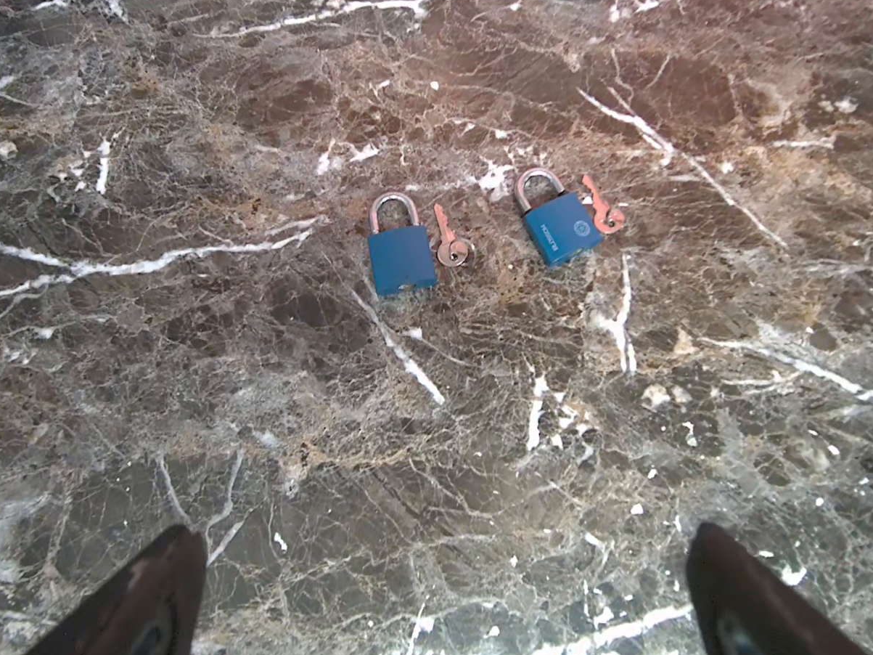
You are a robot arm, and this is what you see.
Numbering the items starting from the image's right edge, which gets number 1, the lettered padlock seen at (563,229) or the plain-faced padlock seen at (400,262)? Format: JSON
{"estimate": "the lettered padlock"}
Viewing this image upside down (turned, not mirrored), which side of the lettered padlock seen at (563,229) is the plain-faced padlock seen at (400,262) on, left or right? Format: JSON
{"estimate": "right"}
